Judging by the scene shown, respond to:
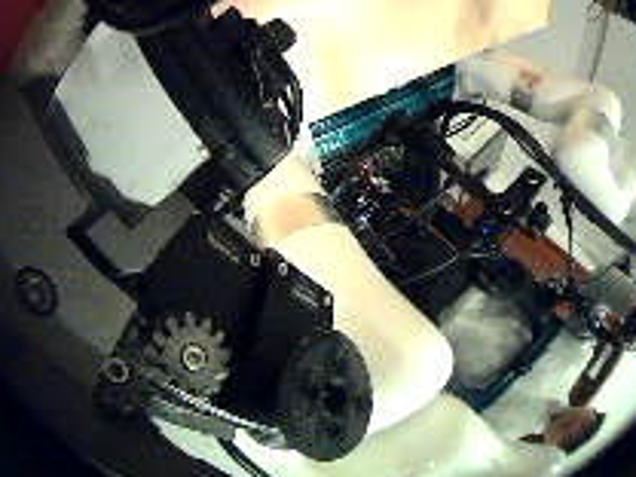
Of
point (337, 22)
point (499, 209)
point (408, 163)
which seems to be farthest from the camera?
point (408, 163)

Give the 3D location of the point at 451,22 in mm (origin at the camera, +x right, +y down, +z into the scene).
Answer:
(195, -280, 192)

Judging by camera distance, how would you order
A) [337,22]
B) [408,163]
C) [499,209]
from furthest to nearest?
[408,163] → [499,209] → [337,22]

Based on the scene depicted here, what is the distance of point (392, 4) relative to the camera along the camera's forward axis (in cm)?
15.3

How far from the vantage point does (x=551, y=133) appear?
78.6 centimetres

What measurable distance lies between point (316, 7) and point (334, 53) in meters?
0.06

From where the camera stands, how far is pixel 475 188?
27.1 cm

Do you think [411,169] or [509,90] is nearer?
[509,90]

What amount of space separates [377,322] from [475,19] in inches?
17.05

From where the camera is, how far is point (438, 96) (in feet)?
1.18

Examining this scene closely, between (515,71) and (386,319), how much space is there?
1.421 ft

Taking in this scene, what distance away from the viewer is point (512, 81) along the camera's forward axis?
0.819 feet

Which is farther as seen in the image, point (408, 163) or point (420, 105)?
point (408, 163)

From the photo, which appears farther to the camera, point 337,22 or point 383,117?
point 383,117

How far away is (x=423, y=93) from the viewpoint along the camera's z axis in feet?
1.10

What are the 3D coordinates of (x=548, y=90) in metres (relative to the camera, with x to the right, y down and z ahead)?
(0.378, -0.181, 0.209)

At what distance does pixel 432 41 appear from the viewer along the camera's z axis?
8.26 inches

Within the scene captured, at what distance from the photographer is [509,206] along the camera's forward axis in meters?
0.23

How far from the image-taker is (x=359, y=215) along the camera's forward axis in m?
0.65

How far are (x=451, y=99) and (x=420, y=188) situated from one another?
1.044 ft

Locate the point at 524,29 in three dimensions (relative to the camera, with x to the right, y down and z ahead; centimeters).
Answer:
(48.9, -40.2, 24.4)

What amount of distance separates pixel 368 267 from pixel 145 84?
25.0 centimetres

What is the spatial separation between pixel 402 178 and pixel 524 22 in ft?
1.69
